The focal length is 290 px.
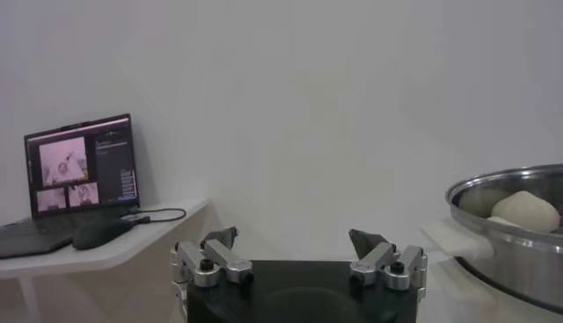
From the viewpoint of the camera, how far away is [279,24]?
678mm

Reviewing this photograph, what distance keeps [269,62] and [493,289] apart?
0.60 m

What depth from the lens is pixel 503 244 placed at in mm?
284

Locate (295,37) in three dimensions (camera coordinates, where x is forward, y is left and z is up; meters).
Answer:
(0.675, -0.028, 0.293)

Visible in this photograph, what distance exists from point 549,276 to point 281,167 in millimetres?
528

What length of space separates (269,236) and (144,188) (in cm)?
36.7

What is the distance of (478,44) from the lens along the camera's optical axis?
60.4 centimetres

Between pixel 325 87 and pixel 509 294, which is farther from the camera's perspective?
pixel 325 87

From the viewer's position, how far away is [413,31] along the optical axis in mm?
625

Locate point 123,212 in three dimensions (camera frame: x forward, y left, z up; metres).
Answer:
(0.686, 0.380, -0.120)

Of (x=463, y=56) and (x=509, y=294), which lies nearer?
(x=509, y=294)

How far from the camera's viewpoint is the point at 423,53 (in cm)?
62.8

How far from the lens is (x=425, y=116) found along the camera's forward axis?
0.64m

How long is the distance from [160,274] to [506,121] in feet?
3.10

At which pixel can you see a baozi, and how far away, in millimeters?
(525, 211), 407 millimeters

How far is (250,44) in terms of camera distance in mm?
696

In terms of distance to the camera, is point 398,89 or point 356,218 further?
point 356,218

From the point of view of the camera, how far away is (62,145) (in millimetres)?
769
